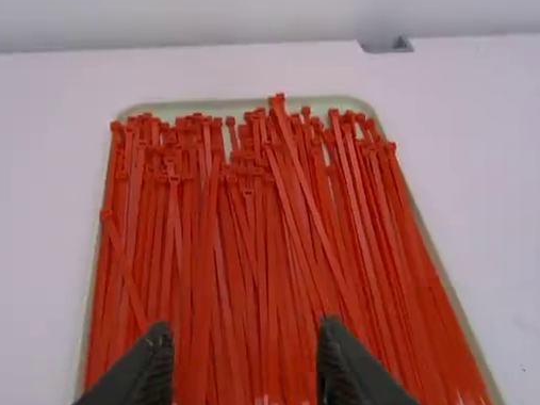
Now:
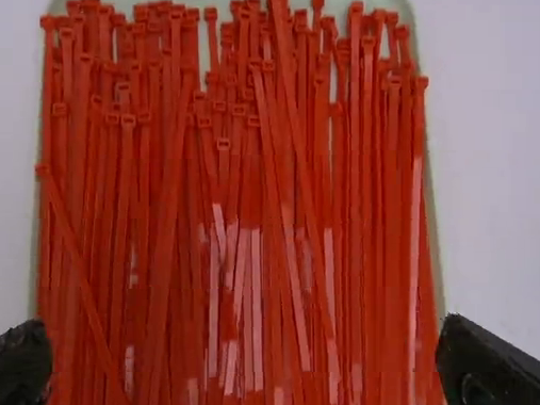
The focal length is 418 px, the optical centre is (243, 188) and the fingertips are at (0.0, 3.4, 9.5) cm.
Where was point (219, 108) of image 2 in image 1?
[242, 172]
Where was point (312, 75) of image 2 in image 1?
[309, 150]
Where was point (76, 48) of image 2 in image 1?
[135, 138]
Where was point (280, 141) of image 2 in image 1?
[292, 190]
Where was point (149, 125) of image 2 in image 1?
[190, 182]
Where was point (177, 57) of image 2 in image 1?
[208, 144]
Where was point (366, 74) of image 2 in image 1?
[349, 145]
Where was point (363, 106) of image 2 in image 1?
[351, 164]
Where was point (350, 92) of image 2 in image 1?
[340, 157]
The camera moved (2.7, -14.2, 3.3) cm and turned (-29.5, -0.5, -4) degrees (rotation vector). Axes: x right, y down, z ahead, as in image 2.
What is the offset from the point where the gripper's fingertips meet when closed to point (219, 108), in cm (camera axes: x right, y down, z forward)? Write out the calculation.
Same point in image 1: (242, 172)
Lens distortion: small
Without the rotation = (242, 172) rotated by (29.5, 0.5, 4) degrees = (256, -70)
Parallax in y = -70 − 108 = -178 px
Pixels from centre = -70 − 188 = -258 px
Depth = (focal length × move down − pixels from centre × move ahead) ÷ parallax = (418 × (-14.2) − (-258) × 3.3) ÷ (-178) = (-5935.6 − (-851.4)) ÷ (-178) = -5084.2 ÷ (-178) = 28.6 cm
Right of the camera = (x − centre x) × depth ÷ focal length = (219 − 243) × 28.6 ÷ 418 = -1.6 cm
Down from the camera = (y − centre y) × depth ÷ focal length = (108 − 188) × 28.6 ÷ 418 = -5.5 cm
Offset = (right, down, depth) − fingertips = (-1.6, -5.5, 28.6) − (0.0, 3.4, 9.5) = (-1.6, -8.9, 19.1) cm
Would closing now pinch that exact spot? no
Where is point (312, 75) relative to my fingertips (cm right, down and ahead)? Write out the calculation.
Same point in image 1: (309, 150)
Lens distortion: small
Without the rotation = (309, 150) rotated by (29.5, 0.5, 4) degrees = (339, -95)
Parallax in y = -95 − 75 = -170 px
Pixels from centre = -95 − 188 = -283 px
Depth = (focal length × move down − pixels from centre × move ahead) ÷ parallax = (418 × (-14.2) − (-283) × 3.3) ÷ (-170) = (-5935.6 − (-933.9)) ÷ (-170) = -5001.7 ÷ (-170) = 29.4 cm
Right of the camera = (x − centre x) × depth ÷ focal length = (312 − 243) × 29.4 ÷ 418 = 4.9 cm
Down from the camera = (y − centre y) × depth ÷ focal length = (75 − 188) × 29.4 ÷ 418 = -7.9 cm
Offset = (right, down, depth) − fingertips = (4.9, -7.9, 29.4) − (0.0, 3.4, 9.5) = (4.9, -11.3, 19.9) cm
Would closing now pinch that exact spot? no
